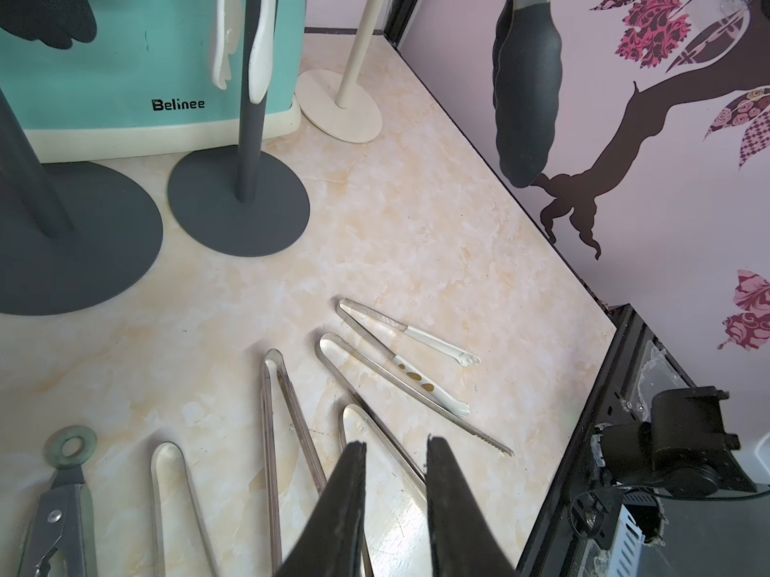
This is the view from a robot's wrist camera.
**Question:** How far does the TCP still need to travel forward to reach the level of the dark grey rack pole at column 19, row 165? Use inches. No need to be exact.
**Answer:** 6

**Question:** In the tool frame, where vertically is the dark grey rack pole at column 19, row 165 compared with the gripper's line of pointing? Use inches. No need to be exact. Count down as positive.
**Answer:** -2

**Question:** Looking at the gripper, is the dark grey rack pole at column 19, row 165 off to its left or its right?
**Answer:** left

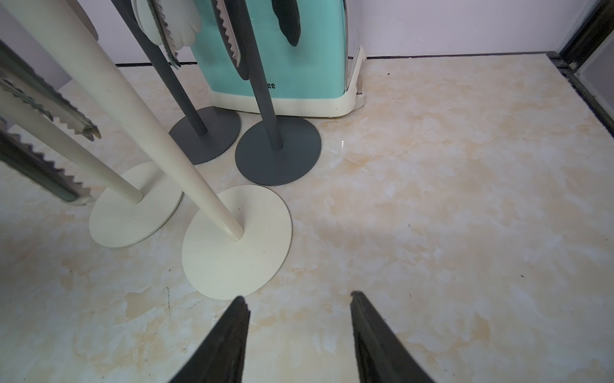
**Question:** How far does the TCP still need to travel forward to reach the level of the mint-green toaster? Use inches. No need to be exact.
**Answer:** 11

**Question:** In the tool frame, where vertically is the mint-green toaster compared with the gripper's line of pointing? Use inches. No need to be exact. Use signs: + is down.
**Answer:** -3

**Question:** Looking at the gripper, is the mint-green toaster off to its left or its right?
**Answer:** right

